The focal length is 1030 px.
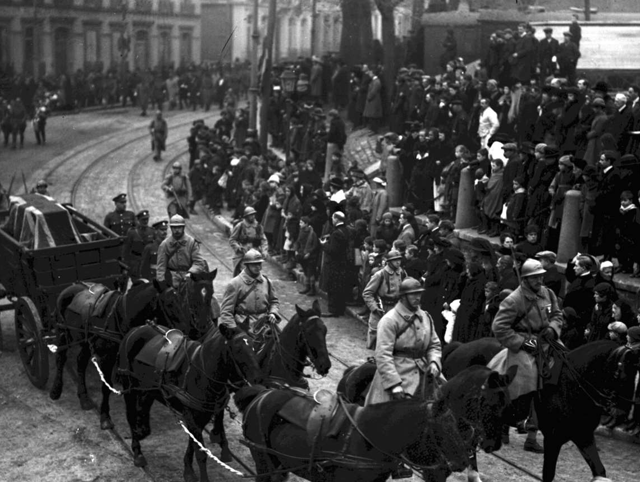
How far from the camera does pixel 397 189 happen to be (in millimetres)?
20405

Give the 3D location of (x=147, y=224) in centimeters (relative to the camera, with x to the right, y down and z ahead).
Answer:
(-278, -26, 1653)

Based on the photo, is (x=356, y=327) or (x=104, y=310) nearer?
(x=104, y=310)

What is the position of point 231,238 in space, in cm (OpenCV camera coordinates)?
(-140, -4, 1625)

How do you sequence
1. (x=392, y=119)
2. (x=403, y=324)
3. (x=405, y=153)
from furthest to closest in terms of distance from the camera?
1. (x=392, y=119)
2. (x=405, y=153)
3. (x=403, y=324)

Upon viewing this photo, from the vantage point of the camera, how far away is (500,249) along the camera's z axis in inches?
485

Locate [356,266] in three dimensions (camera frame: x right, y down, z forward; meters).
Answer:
(0.59, 0.41, 16.72)

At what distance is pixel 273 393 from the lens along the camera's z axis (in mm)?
8798

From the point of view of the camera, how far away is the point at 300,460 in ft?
27.9

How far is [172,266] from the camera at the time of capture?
43.9 feet

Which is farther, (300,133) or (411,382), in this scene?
(300,133)

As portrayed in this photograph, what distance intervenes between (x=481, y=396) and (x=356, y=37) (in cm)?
2810

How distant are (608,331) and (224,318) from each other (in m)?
4.21

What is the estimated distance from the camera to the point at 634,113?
1590 centimetres

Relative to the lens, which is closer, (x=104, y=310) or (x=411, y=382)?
(x=411, y=382)

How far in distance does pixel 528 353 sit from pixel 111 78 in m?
32.1

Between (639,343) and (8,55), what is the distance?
2777cm

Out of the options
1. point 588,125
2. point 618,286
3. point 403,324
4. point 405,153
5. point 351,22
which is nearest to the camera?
point 403,324

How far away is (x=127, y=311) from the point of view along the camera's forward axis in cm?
1184

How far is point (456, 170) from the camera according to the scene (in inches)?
716

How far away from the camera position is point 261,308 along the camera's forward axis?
1122 cm

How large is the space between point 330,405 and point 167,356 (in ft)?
8.85

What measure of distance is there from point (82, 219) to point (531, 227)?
671 centimetres
